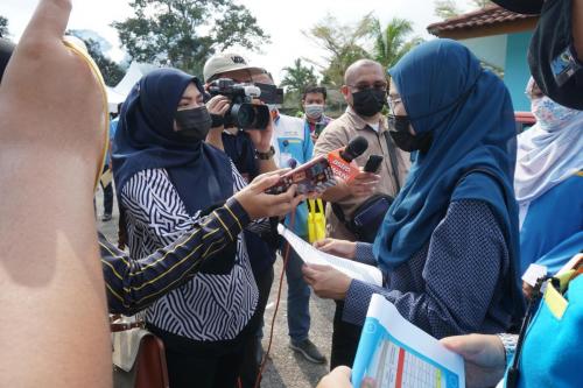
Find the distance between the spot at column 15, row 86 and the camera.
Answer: 59.4 centimetres.
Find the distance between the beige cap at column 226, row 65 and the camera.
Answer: 202.8 centimetres.
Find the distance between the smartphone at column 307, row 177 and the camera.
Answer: 122.7 centimetres.
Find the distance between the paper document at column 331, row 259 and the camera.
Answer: 128.4 centimetres.
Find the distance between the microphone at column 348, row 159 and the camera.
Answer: 134.5 centimetres.
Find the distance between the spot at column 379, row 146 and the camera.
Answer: 197.4 centimetres.
